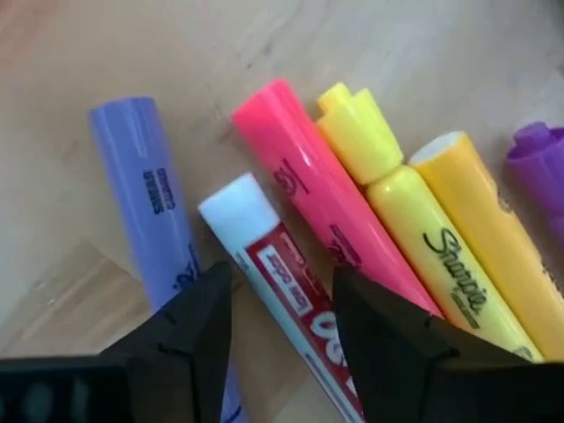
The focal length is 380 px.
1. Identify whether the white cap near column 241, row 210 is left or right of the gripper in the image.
Relative to my fingers, the white cap near column 241, row 210 is on my left.
